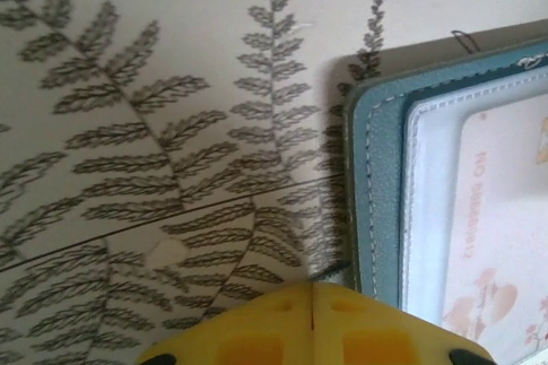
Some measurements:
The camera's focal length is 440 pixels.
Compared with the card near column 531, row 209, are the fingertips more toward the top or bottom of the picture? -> bottom
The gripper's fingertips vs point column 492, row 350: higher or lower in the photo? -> higher
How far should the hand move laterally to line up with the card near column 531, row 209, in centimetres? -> 5.2 centimetres right
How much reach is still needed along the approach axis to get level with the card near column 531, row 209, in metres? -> 0.017 metres
